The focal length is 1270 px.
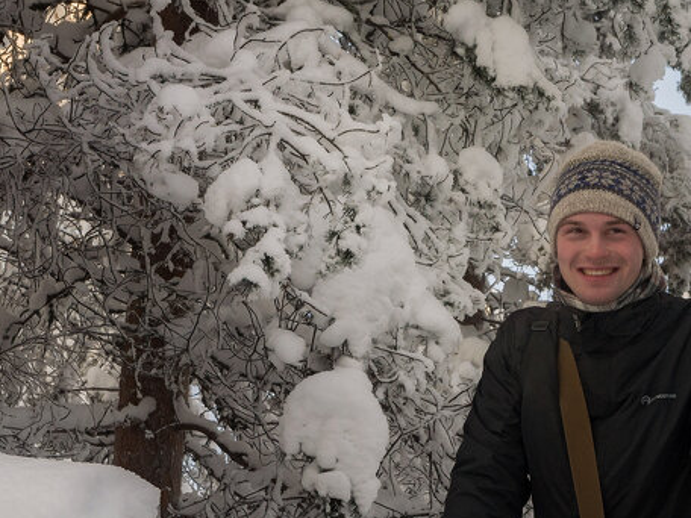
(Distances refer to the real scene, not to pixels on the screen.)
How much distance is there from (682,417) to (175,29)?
5477 mm

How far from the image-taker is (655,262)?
10.9 ft

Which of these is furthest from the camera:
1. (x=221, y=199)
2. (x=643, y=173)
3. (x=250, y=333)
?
(x=250, y=333)

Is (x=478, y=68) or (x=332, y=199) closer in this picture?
(x=332, y=199)

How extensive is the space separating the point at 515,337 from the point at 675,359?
17.4 inches

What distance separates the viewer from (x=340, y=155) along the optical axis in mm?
5598

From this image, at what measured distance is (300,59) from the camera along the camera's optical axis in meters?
6.21

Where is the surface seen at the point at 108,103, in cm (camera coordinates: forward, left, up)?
(601, 107, 71)

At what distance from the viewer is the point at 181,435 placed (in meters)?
7.80

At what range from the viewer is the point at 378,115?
6850 millimetres

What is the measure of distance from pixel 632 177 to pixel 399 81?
475cm

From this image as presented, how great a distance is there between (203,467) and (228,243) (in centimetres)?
276

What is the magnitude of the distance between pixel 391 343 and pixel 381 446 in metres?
0.50

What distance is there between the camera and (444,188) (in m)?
6.84

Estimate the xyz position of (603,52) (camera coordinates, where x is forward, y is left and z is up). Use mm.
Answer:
(8750, -1802, 1448)

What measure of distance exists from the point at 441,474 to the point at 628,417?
4093 millimetres

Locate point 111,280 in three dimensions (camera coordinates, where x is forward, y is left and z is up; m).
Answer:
(6.97, 1.22, -0.12)

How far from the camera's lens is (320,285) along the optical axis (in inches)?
226

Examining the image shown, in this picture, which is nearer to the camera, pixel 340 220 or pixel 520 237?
pixel 340 220

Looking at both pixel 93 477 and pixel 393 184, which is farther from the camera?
pixel 393 184

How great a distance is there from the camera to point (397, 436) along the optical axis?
6.69 m

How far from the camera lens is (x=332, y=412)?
19.3ft

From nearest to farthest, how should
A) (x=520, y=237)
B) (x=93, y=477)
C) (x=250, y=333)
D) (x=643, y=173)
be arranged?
(x=93, y=477) < (x=643, y=173) < (x=250, y=333) < (x=520, y=237)
